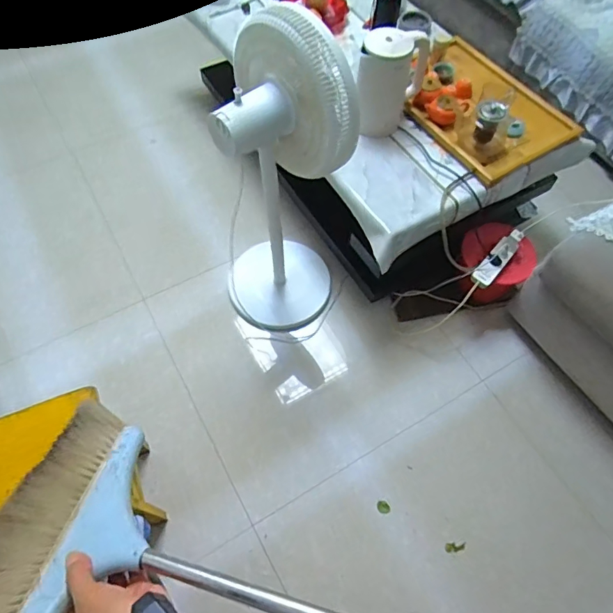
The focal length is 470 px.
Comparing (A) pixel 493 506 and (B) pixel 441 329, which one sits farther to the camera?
(B) pixel 441 329

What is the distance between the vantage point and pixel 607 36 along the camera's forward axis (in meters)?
1.615

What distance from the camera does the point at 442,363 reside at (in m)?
1.482

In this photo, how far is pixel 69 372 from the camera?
1410mm

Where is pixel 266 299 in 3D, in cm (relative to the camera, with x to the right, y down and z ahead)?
(-12.7, -2.1, 148.5)

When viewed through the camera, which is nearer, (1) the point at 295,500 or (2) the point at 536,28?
(1) the point at 295,500

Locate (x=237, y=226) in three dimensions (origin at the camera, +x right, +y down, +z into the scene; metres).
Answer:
(-0.209, -0.245, 1.421)

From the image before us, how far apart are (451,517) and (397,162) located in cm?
98.4

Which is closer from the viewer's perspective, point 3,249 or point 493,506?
point 493,506

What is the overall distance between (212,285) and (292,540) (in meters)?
0.787

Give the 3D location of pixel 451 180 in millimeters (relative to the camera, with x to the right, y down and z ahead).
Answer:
(392, -343, 1268)

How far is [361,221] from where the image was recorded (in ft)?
4.157

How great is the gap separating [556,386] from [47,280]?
5.494 ft

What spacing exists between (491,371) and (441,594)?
2.115 feet

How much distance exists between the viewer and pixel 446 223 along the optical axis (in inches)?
48.86

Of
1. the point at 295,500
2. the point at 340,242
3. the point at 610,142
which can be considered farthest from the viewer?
the point at 610,142

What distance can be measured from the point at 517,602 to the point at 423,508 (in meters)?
0.303

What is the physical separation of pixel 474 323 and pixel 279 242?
67.9 cm

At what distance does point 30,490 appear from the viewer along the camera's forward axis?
0.550m

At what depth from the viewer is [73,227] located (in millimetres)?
1675

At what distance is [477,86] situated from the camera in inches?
56.09

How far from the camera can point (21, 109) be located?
6.547 ft

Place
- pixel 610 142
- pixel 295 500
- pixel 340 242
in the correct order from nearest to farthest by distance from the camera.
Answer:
pixel 295 500 < pixel 340 242 < pixel 610 142
